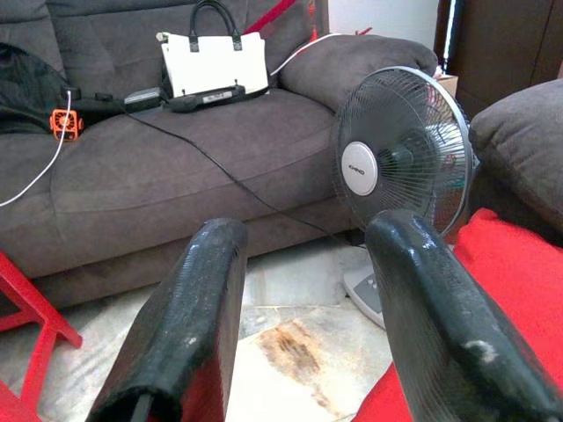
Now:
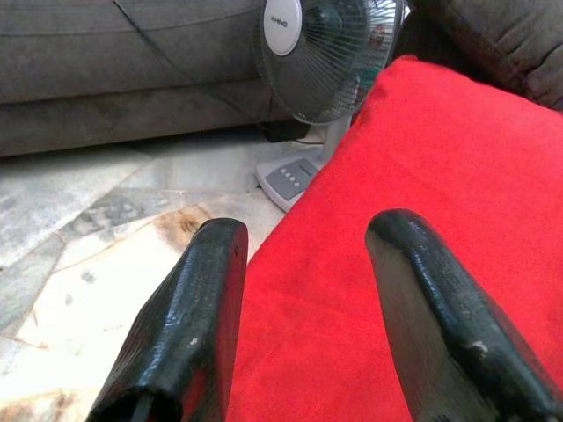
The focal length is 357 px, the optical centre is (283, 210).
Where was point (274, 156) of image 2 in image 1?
[359, 262]
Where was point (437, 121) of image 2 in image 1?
[528, 300]
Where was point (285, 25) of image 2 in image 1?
[362, 172]
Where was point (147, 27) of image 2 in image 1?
[242, 178]
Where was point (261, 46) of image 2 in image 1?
[341, 185]
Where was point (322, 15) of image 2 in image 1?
[393, 154]
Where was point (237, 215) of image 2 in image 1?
[330, 331]
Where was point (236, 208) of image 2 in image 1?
[328, 323]
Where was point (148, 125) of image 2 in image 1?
hidden
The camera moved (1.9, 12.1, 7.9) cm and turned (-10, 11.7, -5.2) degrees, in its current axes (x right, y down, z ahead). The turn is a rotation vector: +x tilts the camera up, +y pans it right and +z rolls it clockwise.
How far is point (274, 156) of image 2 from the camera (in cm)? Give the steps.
Match in image 1: (359, 262)
Lens distortion: small
Without the rotation = (359, 262) rotated by (10, -11.7, 5.2) degrees = (282, 202)
Disparity in y = 202 - 156 = 46 px
Pixels from centre = 202 - 210 = -8 px
Depth = (focal length · move down - pixels from centre · move ahead) / disparity = (357 · 12.1 - (-8) · 7.9) / 46 = (4319.7 - (-63.2)) / 46 = 4382.9 / 46 = 95.3 cm
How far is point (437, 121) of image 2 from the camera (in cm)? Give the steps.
Match in image 1: (528, 300)
Lens distortion: small
Without the rotation = (528, 300) rotated by (10, -11.7, 5.2) degrees = (422, 246)
Disparity in y = 246 - 121 = 125 px
Pixels from centre = 246 - 210 = 36 px
Depth = (focal length · move down - pixels from centre · move ahead) / disparity = (357 · 12.1 - 36 · 7.9) / 125 = (4319.7 - 284.4) / 125 = 4035.3 / 125 = 32.3 cm
